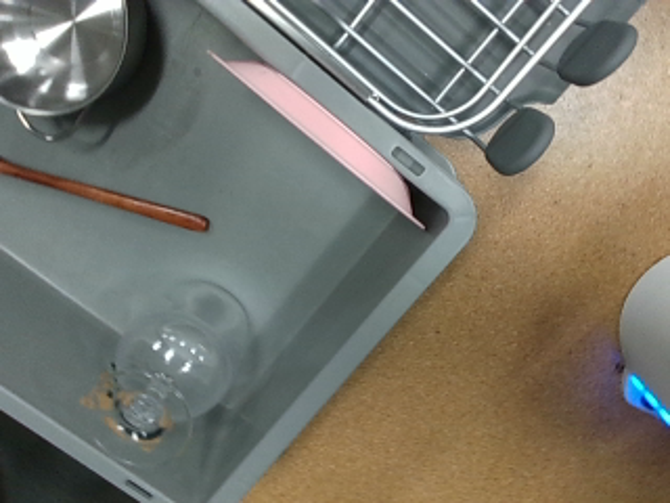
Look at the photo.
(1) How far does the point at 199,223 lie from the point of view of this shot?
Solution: approx. 0.484 meters
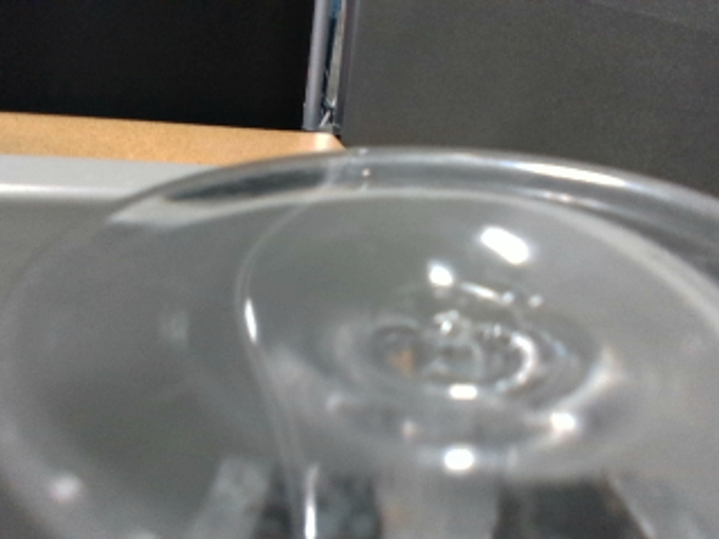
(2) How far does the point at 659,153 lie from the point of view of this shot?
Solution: approx. 0.313 meters
